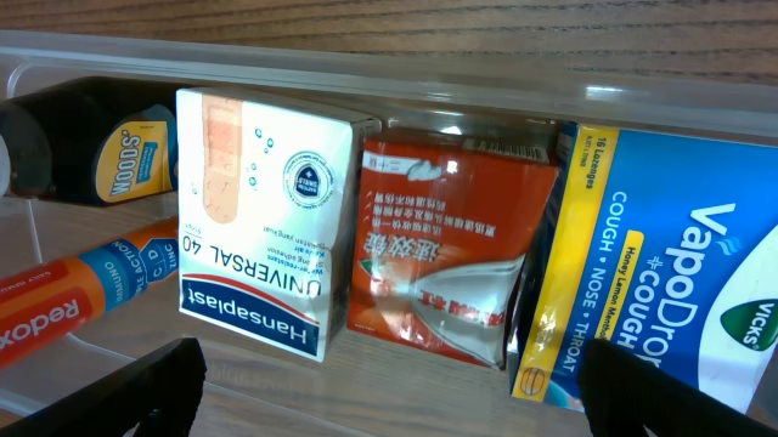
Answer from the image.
Q: Tell me how far into the scene the container near <384, 389> sits, measured from the camera. Report lengths in cm. Roughly is fine. Say it as you would aloud.
A: twenty-two centimetres
Q: wrist camera vertical offset from the tool axis to the container near <384, 389>
Report lengths in cm. Roughly is fine. Say it as you would aloud.
A: down: eleven centimetres
